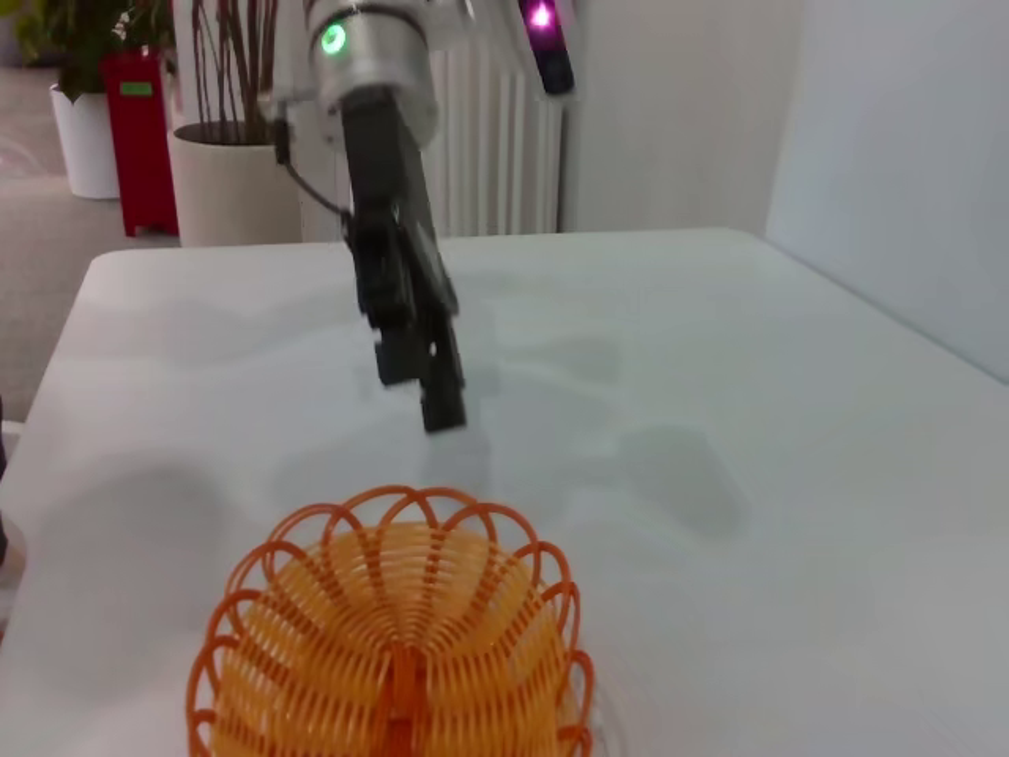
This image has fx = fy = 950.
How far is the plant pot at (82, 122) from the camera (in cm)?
335.8
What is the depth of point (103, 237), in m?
3.240
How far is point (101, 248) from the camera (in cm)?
313.4
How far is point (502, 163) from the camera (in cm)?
191.1
